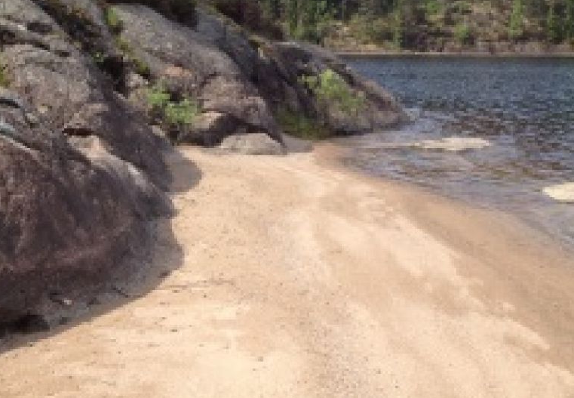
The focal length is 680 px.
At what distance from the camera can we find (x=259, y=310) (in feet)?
26.3

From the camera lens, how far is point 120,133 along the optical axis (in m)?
12.9

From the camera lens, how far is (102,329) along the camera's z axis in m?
7.26

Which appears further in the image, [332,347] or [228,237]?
[228,237]

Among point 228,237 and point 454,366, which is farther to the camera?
point 228,237

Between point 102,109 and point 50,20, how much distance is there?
12.8ft

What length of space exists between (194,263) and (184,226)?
1.54 meters

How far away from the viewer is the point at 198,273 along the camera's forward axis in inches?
354

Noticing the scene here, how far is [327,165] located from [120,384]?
13724 millimetres

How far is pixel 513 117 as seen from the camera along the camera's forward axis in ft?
110

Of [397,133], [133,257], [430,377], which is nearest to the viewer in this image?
[430,377]

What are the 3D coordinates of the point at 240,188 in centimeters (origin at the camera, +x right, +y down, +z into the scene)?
(-95, -22, 1385)

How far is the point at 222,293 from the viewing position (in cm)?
840

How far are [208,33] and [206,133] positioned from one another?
257 inches

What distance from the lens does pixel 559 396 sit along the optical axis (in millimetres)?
6872

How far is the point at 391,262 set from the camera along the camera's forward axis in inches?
410

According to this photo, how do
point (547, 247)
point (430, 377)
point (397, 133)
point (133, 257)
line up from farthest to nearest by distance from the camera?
point (397, 133), point (547, 247), point (133, 257), point (430, 377)

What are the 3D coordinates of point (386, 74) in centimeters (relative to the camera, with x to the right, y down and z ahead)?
(1031, -1289, 6996)

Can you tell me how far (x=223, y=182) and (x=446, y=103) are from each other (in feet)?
94.8

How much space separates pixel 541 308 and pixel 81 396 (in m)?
6.18

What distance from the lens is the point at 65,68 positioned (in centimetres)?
1320

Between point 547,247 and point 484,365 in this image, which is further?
point 547,247

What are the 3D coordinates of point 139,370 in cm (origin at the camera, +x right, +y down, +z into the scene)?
(-142, 164, 653)
